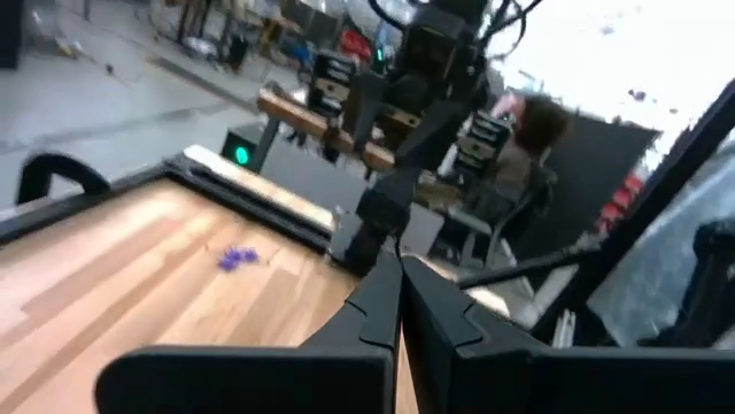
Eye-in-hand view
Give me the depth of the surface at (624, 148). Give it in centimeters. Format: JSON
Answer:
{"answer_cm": 302.3}
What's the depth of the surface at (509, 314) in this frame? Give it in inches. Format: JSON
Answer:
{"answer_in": 30.9}
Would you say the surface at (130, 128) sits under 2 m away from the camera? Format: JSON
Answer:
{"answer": false}
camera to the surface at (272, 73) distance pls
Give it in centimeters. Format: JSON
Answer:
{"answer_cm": 568.6}
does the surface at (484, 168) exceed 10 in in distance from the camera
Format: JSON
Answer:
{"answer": true}
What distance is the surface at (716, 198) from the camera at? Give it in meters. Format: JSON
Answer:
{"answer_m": 2.006}
